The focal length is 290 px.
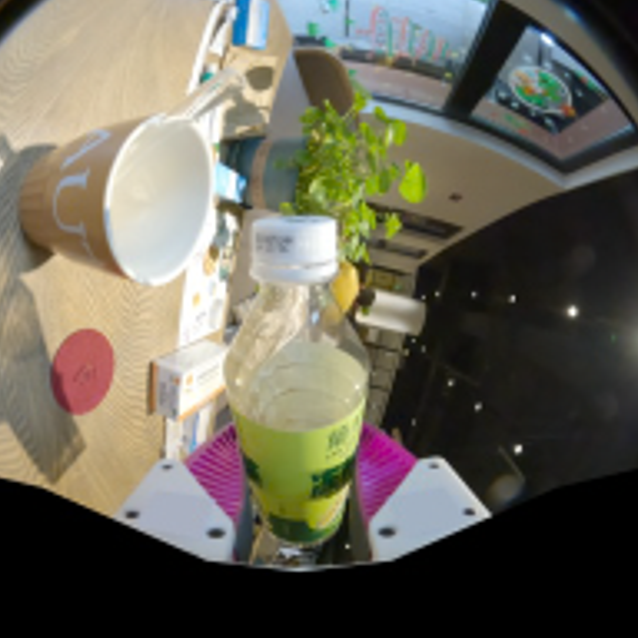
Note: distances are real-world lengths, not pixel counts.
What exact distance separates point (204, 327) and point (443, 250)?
5.01m

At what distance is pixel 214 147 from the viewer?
0.32m

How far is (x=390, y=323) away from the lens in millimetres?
5257

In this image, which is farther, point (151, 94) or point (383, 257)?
point (383, 257)

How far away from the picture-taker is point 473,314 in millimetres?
3795

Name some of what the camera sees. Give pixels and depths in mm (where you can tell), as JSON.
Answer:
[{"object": "small potted green plant", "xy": [350, 171], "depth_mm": 373}, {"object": "brown-and-white paper cup", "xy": [127, 197], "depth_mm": 146}, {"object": "clear plastic bottle", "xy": [297, 387]}, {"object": "light wooden table", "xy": [28, 337]}, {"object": "pink round coaster", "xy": [84, 367], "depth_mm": 206}]

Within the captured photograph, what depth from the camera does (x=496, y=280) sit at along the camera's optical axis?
3167mm

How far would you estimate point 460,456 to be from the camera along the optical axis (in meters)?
3.41

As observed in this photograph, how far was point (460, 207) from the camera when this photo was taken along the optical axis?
262.0 cm

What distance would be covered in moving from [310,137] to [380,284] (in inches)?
251.00

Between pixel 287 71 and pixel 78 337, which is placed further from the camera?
pixel 287 71

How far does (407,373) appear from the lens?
19.176ft

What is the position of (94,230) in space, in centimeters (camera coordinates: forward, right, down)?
(8.8, -9.1, -3.5)

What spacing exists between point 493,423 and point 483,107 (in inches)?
127.15

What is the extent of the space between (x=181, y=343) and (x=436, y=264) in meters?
5.33

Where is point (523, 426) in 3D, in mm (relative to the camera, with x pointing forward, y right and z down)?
(2269, 2139, 1136)

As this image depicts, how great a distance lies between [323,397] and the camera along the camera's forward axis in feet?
0.28

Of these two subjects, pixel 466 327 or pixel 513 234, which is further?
pixel 466 327
